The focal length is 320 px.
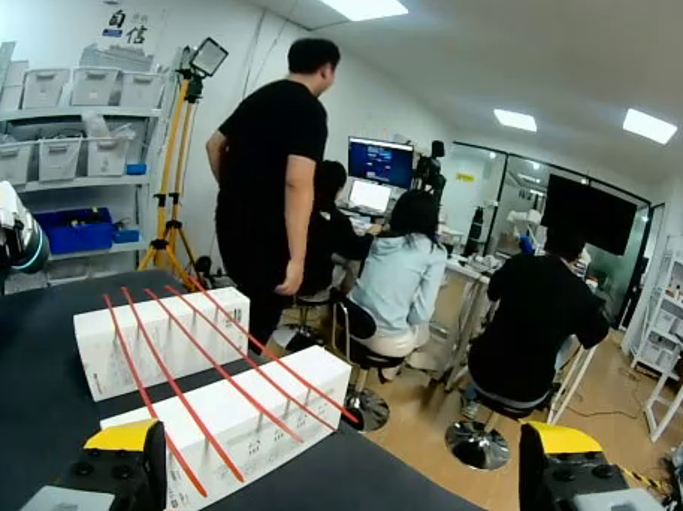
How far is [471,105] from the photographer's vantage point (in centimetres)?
382.4

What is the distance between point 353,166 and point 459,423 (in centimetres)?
213.9

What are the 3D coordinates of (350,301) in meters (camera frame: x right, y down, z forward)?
(0.034, 0.174, 1.197)

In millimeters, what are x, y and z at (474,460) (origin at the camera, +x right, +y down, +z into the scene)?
(649, 972, 1182)

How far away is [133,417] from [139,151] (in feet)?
7.532

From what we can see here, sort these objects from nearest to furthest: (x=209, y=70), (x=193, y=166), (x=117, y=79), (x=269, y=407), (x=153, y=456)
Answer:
(x=153, y=456), (x=269, y=407), (x=117, y=79), (x=209, y=70), (x=193, y=166)

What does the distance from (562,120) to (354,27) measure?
2636 mm

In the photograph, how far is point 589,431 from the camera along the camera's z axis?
1381 millimetres

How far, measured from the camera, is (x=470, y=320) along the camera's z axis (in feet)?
5.855

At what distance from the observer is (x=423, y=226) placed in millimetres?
1264

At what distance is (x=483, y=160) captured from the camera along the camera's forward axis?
5058 millimetres

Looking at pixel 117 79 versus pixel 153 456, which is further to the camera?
pixel 117 79

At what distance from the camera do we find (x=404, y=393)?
1702mm

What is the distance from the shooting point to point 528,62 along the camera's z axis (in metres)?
2.070

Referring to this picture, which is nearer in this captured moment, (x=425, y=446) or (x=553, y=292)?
(x=553, y=292)

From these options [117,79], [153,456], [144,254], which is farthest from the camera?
[144,254]

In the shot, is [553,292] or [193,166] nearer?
[553,292]

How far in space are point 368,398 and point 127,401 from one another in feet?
4.593

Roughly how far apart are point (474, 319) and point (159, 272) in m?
1.689

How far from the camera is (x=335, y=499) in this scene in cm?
26.9

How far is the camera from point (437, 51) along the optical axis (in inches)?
101.62

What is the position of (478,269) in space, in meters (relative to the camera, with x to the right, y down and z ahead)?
(0.783, 0.067, 1.679)

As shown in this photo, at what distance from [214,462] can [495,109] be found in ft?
15.167
